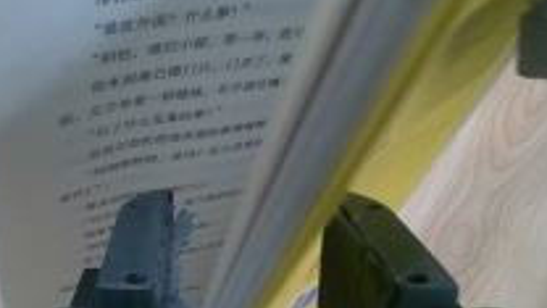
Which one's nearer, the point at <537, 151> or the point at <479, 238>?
the point at <479, 238>
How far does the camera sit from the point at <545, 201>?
roughly 35.1 centimetres
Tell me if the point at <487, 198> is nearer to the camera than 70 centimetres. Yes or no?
yes
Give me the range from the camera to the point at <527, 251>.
roughly 32.1 centimetres
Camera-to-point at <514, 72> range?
roughly 43.7 centimetres
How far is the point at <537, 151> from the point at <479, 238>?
roughly 9.5 centimetres
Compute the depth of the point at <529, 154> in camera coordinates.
roughly 37.8 centimetres
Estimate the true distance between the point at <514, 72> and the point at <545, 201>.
roughly 12.1 centimetres
